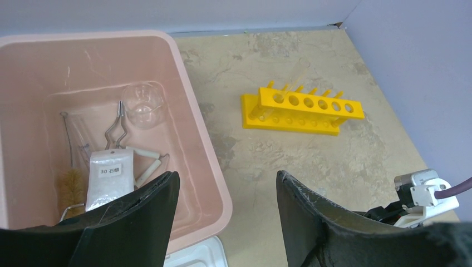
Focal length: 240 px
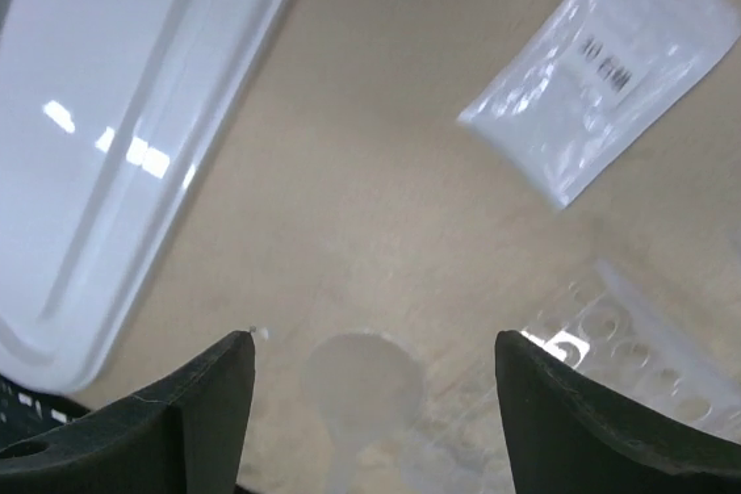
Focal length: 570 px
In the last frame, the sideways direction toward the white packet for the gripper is right.
